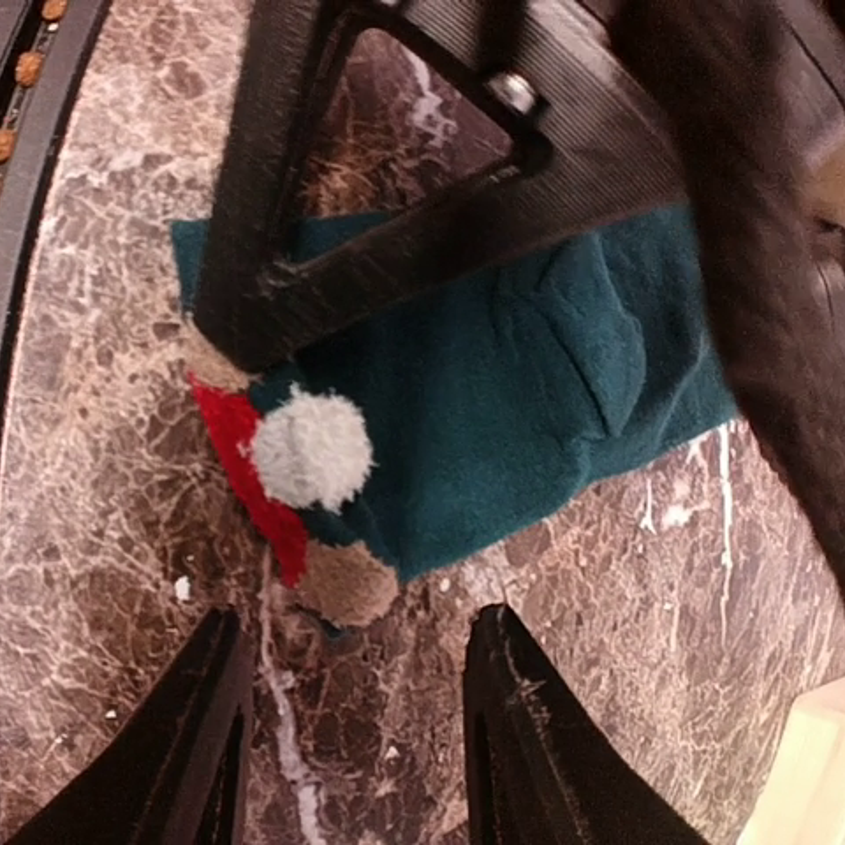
Question: Test: the white pompom width greater than 5 centimeters? (yes/no)
Answer: No.

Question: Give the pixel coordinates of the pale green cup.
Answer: Can't see any pale green cup.

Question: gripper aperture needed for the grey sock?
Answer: No grey sock in this image.

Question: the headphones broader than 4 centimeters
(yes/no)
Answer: Not in the image.

